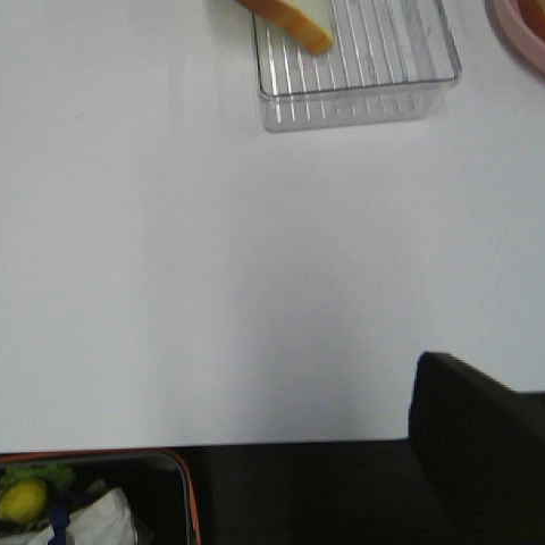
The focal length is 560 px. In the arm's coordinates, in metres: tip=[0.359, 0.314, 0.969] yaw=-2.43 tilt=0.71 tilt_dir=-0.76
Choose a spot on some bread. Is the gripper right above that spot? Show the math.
Bread: pixel (539, 23)
Spot straight below the gripper: (214, 429)
Offset right in the picture ~ 0.241 m
Offset up in the picture ~ 0.284 m
Picture right, in the arm's axes = (cos(yaw), sin(yaw)) = (cos(-2.43), sin(-2.43)) = (-0.757, -0.653)
Picture up, in the arm's axes = (-sin(yaw), cos(yaw)) = (0.653, -0.757)
Move = offset right * picture right + offset up * picture up = 0.241 * (-0.757, -0.653) + 0.284 * (0.653, -0.757) = (0.003, -0.372) m
Goal = tip + move = (0.359, 0.314) + (0.003, -0.372) = (0.362, -0.058) m
Distance to move = sqrt(0.003**2 + (-0.372)**2) = 0.372 m
Lined up (within 0.02 m)? 0.372 >= 0.02, so no
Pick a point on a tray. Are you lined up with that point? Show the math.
Tray: pixel (393, 61)
Spot straight below the gripper: (214, 429)
Offset right in the picture ~ 0.139 m
Offset up in the picture ~ 0.268 m
Picture right, in the arm's axes = (cos(yaw), sin(yaw)) = (cos(-2.43), sin(-2.43)) = (-0.757, -0.653)
Picture up, in the arm's axes = (-sin(yaw), cos(yaw)) = (0.653, -0.757)
Move = offset right * picture right + offset up * picture up = 0.139 * (-0.757, -0.653) + 0.268 * (0.653, -0.757) = (0.070, -0.294) m
Goal = tip + move = (0.359, 0.314) + (0.070, -0.294) = (0.429, 0.020) m
Distance to move = sqrt(0.070**2 + (-0.294)**2) = 0.302 m
Lined up (within 0.02 m)? 0.302 >= 0.02, so no
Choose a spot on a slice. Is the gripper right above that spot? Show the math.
Slice: pixel (304, 19)
Spot straight below the gripper: (214, 429)
Offset right in the picture ~ 0.067 m
Offset up in the picture ~ 0.279 m
Picture right, in the arm's axes = (cos(yaw), sin(yaw)) = (cos(-2.43), sin(-2.43)) = (-0.757, -0.653)
Picture up, in the arm's axes = (-sin(yaw), cos(yaw)) = (0.653, -0.757)
Move = offset right * picture right + offset up * picture up = 0.067 * (-0.757, -0.653) + 0.279 * (0.653, -0.757) = (0.131, -0.255) m
Goal = tip + move = (0.359, 0.314) + (0.131, -0.255) = (0.490, 0.059) m
Distance to move = sqrt(0.131**2 + (-0.255)**2) = 0.287 m
Lined up (within 0.02 m)? 0.287 >= 0.02, so no
